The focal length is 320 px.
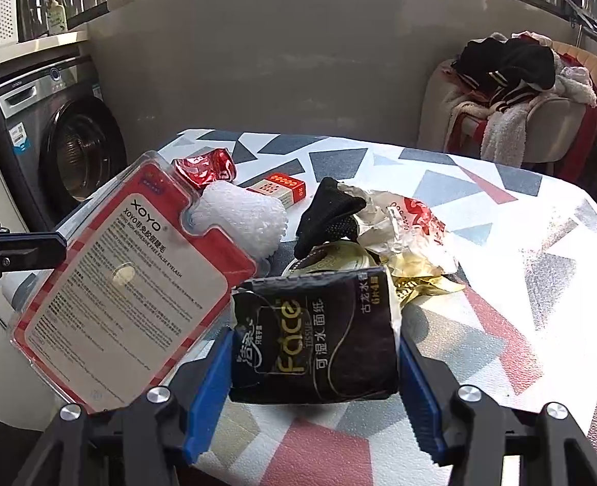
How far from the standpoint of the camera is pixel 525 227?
13.43 inches

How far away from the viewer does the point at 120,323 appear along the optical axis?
16.3 centimetres

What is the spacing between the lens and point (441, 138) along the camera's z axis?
42.14 inches

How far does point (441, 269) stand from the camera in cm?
24.9

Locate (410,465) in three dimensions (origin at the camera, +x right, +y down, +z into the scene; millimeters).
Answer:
(72, 145, 160)

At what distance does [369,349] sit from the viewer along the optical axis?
102 millimetres

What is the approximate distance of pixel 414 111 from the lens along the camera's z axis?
3.972ft

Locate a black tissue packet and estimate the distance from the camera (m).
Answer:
(313,337), 0.107 m

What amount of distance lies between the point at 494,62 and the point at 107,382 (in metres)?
1.25

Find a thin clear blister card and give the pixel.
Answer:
(128, 285)

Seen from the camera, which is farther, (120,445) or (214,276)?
(214,276)

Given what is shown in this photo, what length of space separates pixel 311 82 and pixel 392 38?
1.230 feet

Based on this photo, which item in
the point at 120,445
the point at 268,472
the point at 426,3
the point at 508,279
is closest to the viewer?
the point at 120,445

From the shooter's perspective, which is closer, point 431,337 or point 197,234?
point 197,234

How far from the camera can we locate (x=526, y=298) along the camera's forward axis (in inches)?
9.95

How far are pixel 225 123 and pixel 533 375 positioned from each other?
1.29 metres

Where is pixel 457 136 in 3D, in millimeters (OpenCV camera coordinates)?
(561, -387, 981)

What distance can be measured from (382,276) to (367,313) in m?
0.01

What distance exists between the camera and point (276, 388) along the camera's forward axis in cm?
10.2
